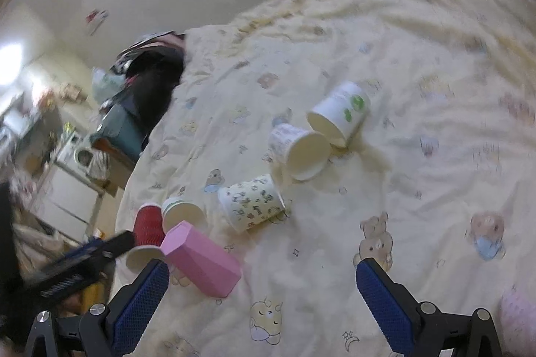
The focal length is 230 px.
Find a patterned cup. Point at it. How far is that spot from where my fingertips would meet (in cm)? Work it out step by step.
Where the fingertips would meet: at (263, 258), depth ≈ 12.9 cm
Patterned cup: at (251, 202), depth ≈ 28.0 cm
Ahead = object depth − fingertip depth = 28.0 − 12.9 = 15.1 cm
Right of the fingertips ≈ -1.4 cm
Down from the fingertips ≈ -2.8 cm
Total distance = √(ahead² + right² + down²) = √(15.1² + (-1.4)² + (-2.8)²) = 15.4 cm
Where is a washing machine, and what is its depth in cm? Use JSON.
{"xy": [76, 155], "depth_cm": 214.7}
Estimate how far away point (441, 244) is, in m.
0.171
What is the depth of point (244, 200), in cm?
28.1
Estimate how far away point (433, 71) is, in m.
0.263
